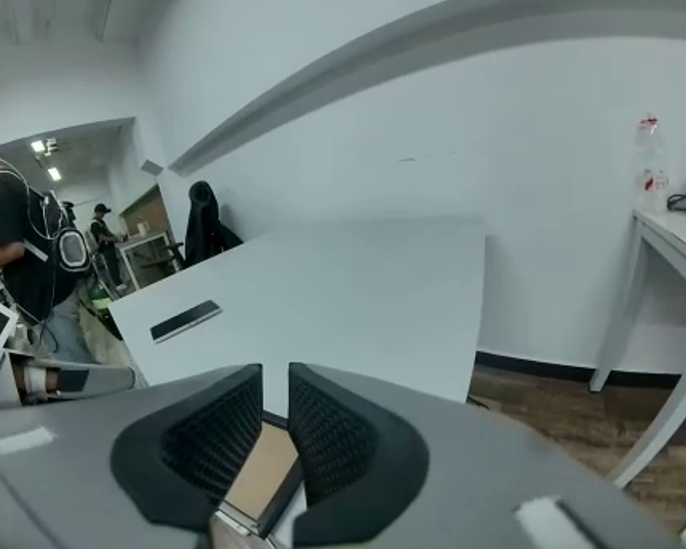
distance from pixel column 134, row 209 to pixel column 401, row 83 (millimetres)? Digits only. Answer: 4923
Tell me the distance from the viewpoint to pixel column 500, row 267. In millimetres, please. Digits only. Answer: 922
how far between pixel column 254, row 128 and pixel column 428, row 173
In millimetres, please. Digits only. Answer: 1042
Pixel column 500, row 267 and pixel column 157, row 150: distance (millimetres)? Digits only. Answer: 2906
